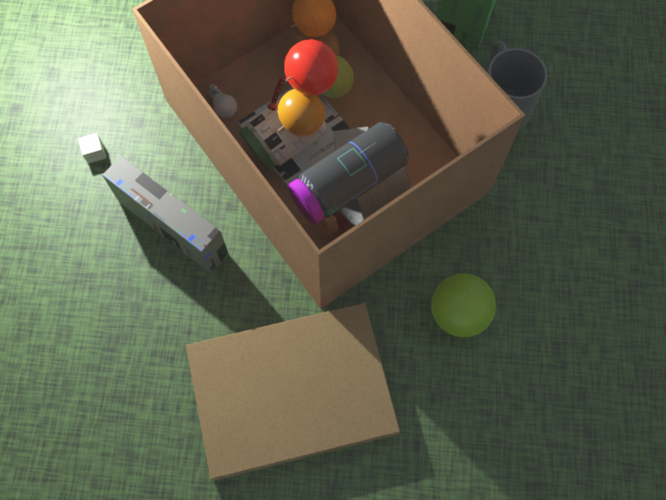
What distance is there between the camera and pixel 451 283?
1.025m

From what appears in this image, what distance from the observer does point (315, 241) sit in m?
1.116

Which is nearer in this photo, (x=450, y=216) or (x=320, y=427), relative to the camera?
(x=320, y=427)

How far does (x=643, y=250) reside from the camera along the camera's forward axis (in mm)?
1116

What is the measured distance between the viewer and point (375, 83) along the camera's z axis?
3.948ft

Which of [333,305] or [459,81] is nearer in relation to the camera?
[459,81]

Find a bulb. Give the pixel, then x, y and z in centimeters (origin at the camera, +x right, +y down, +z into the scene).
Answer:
(222, 102), at (-16.0, -21.3, 115.3)

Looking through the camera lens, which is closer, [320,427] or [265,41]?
[320,427]

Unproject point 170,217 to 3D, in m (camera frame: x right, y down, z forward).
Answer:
(-0.211, -0.042, 1.033)

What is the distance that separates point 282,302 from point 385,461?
250 millimetres

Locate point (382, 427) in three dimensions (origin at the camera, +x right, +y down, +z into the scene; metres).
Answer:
(0.062, 0.224, 1.002)

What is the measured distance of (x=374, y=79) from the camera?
120.6cm

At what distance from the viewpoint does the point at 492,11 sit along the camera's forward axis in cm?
121.3

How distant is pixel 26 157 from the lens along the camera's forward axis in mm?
1162

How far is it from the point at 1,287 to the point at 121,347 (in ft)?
0.632

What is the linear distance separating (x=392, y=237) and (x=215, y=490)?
0.390 metres

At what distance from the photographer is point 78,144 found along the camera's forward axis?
117.0 centimetres

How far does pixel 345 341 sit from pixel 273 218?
18.8cm
